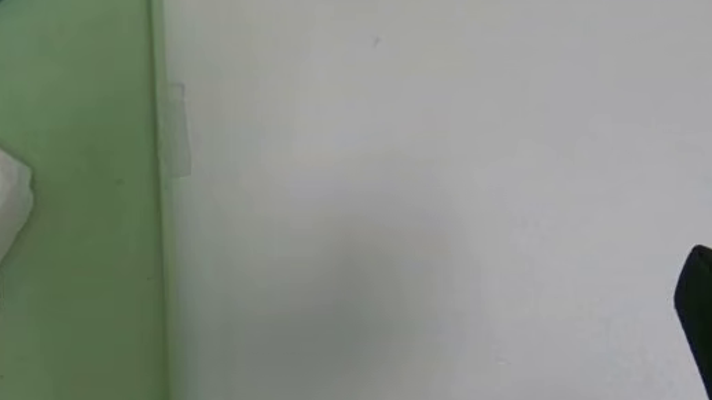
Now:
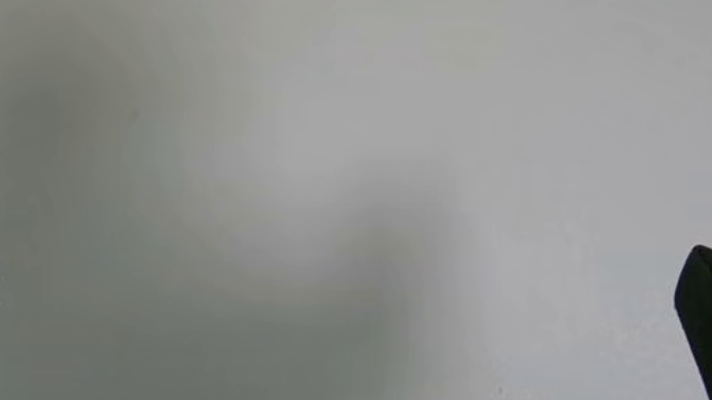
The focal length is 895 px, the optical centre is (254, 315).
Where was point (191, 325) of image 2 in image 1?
[430, 217]
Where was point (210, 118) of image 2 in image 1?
[445, 43]
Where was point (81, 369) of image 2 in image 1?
[334, 254]
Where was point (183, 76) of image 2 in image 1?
[421, 8]
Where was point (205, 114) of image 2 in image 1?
[440, 40]
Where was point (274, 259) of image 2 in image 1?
[502, 161]
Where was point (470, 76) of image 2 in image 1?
[678, 3]
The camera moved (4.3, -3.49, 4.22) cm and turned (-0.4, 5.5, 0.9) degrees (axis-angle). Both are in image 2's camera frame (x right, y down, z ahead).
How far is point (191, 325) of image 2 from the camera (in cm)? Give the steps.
Same point in image 1: (430, 217)
Lens distortion: small
Without the rotation = (430, 217) rotated by (0.4, -5.5, -0.9) degrees = (341, 210)
Shift in x = 341 − 191 = 150 px
Pixels from centre = 341 − 254 = 87 px
Depth = (focal length × move right − pixels from centre × move ahead) / shift = (895 × 4.3 − 87 × 4.22) / 150 = (3848.5 − 367.14) / 150 = 3481.36 / 150 = 23.2 cm
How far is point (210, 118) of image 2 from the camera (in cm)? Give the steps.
Same point in image 1: (445, 43)
Lens distortion: small
Without the rotation = (445, 43) rotated by (0.4, -5.5, -0.9) degrees = (353, 38)
Shift in x = 353 − 210 = 143 px
Pixels from centre = 353 − 254 = 99 px
Depth = (focal length × move right − pixels from centre × move ahead) / shift = (895 × 4.3 − 99 × 4.22) / 143 = (3848.5 − 417.78) / 143 = 3430.72 / 143 = 24.0 cm
